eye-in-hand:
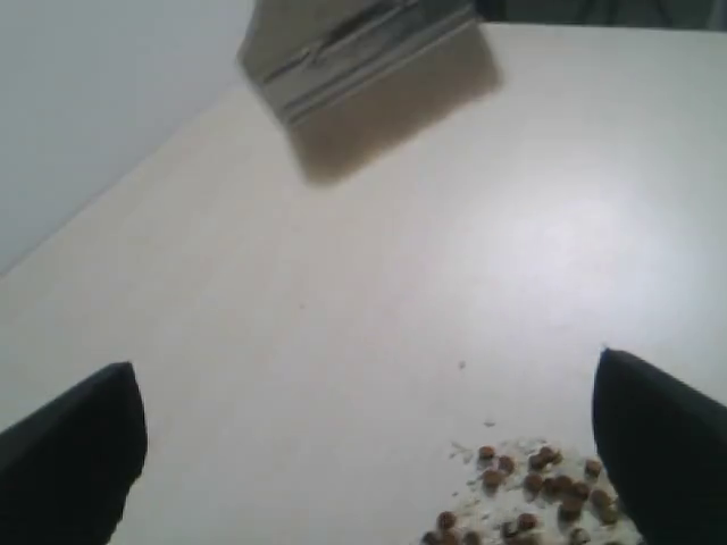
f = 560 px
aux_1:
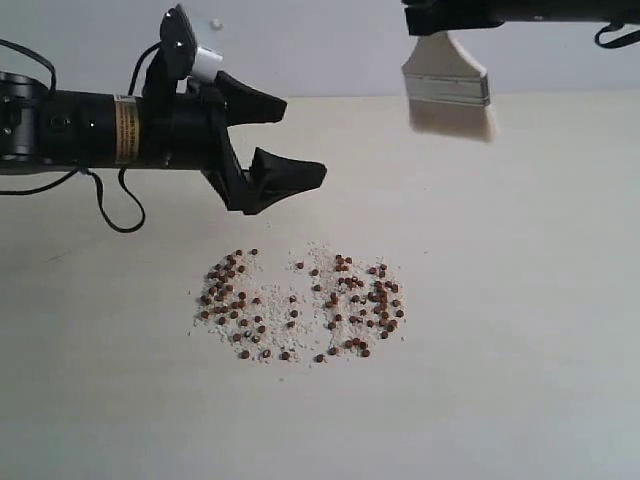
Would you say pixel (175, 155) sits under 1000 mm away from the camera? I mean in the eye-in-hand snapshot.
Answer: yep
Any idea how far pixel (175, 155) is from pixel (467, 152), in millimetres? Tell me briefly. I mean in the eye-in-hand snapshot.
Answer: Going straight from pixel (175, 155) to pixel (467, 152) covers 275 mm.
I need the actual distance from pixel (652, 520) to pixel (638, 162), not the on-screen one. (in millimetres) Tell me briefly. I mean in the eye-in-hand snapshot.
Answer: The Euclidean distance from pixel (652, 520) to pixel (638, 162) measures 432 mm.
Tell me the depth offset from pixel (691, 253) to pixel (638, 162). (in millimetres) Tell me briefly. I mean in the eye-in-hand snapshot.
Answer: Subtracting the depth of pixel (691, 253) from that of pixel (638, 162) gives 89 mm.
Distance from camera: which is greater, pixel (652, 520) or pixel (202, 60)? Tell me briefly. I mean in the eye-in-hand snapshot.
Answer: Measured from the camera, the farther of pixel (652, 520) and pixel (202, 60) is pixel (202, 60).
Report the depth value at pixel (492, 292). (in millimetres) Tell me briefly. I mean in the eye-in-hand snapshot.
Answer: Seen from the camera, pixel (492, 292) lies at a depth of 371 mm.
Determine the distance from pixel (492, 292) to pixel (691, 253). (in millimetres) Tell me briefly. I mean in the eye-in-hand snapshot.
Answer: The distance separating pixel (492, 292) and pixel (691, 253) is roughly 140 mm.
